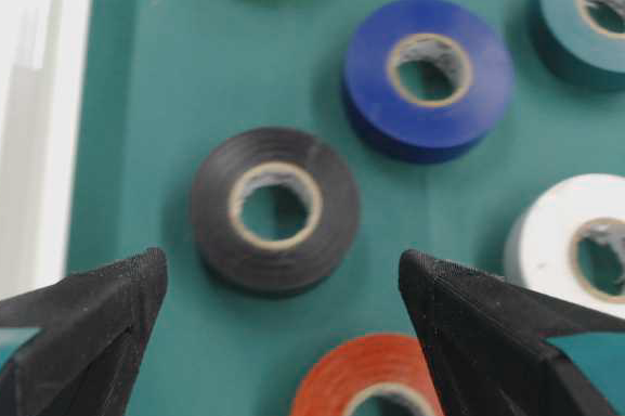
I'd like to know the width of the black roll @ [218, 215]. 2.7 inches
At what distance from the camera does the orange roll @ [322, 414] appear? 10.2 inches
